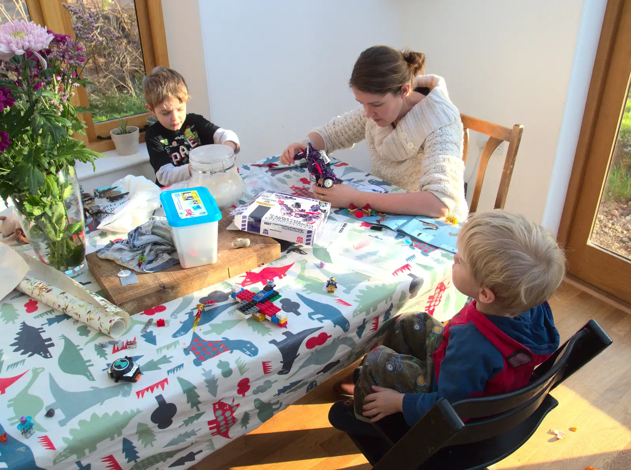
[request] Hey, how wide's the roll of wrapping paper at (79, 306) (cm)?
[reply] 7 centimeters
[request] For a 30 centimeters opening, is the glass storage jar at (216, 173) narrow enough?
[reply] yes
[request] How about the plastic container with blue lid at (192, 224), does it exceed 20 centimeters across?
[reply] no
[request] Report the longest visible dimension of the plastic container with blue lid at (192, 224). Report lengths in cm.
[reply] 20 centimeters
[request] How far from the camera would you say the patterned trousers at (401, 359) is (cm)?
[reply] 167 centimeters
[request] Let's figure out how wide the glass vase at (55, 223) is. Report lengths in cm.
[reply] 16 centimeters
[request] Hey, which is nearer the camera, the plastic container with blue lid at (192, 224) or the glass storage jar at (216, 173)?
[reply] the plastic container with blue lid
